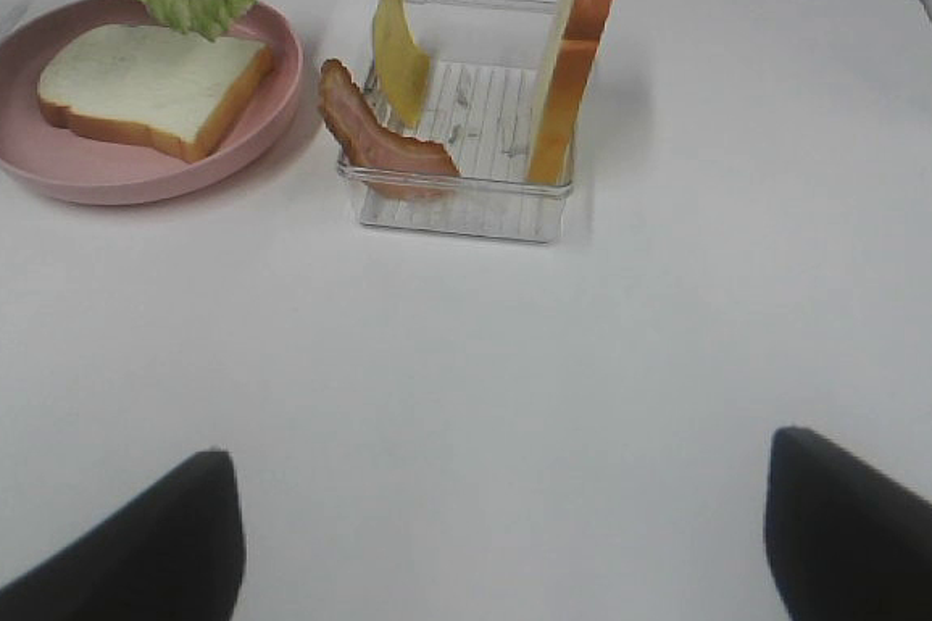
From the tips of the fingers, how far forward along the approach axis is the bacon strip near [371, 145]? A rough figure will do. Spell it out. three hundred sixty-six millimetres
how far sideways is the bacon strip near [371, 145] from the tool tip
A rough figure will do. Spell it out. sixty-two millimetres left
